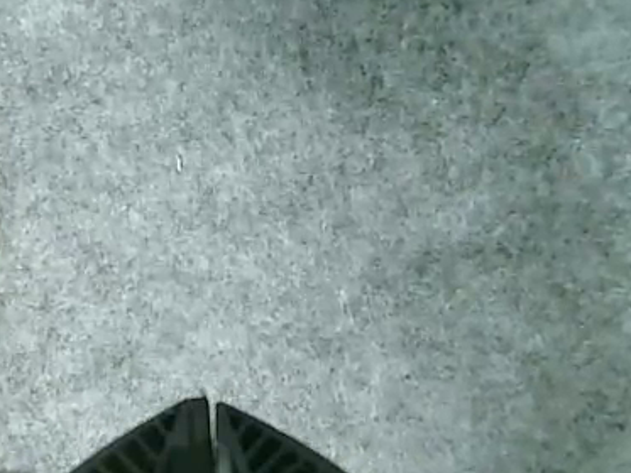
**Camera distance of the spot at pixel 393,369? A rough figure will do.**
23 centimetres

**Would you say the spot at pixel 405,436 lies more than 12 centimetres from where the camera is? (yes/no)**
Yes

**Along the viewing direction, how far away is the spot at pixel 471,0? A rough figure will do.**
21 centimetres

